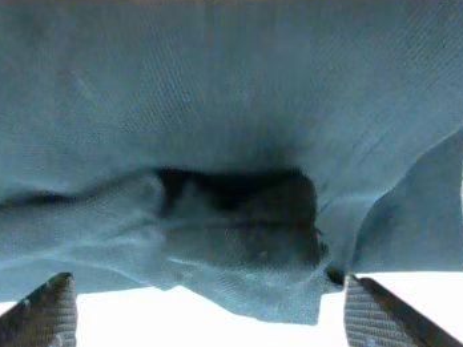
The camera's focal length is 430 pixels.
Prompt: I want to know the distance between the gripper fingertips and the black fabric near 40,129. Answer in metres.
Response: Roughly 0.055 meters.

